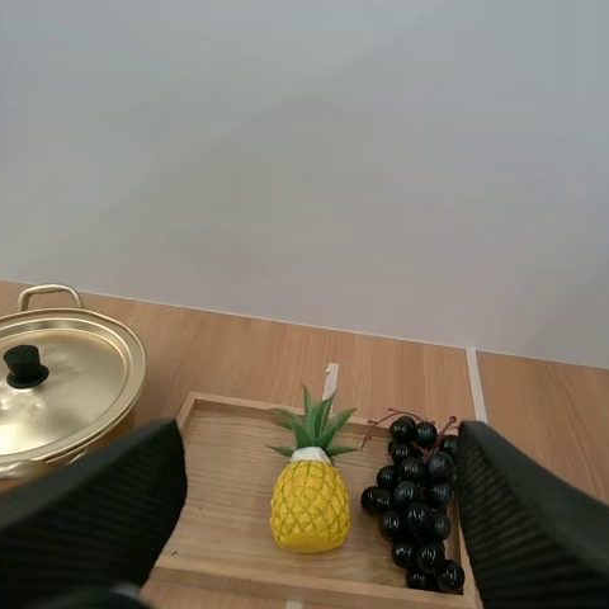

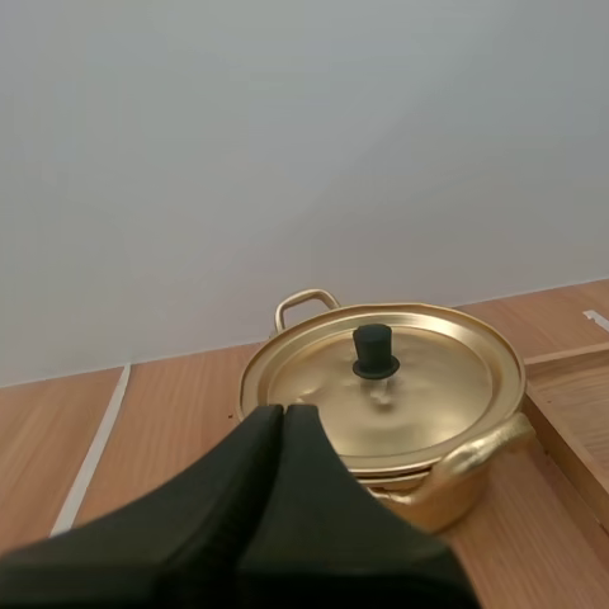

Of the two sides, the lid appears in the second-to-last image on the left.
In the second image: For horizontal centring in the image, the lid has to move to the left.
